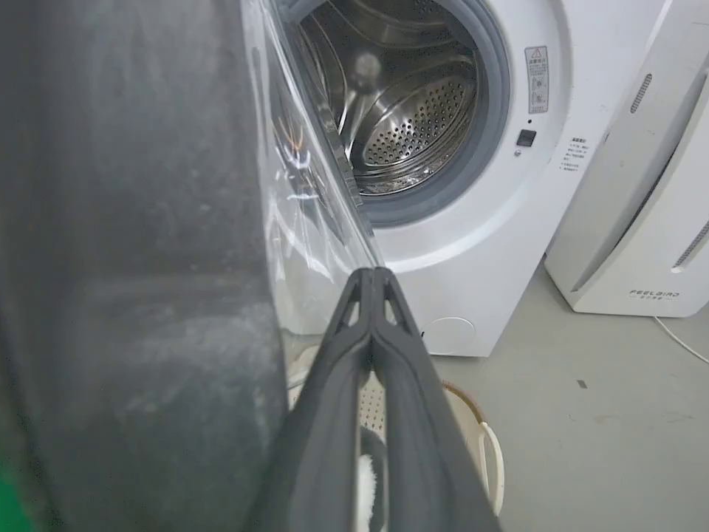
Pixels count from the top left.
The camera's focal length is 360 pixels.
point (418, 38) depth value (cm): 67.0
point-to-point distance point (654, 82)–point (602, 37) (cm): 43.6
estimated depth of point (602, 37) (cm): 38.1
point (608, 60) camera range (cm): 39.5
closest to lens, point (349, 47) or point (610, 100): point (610, 100)
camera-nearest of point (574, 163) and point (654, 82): point (574, 163)
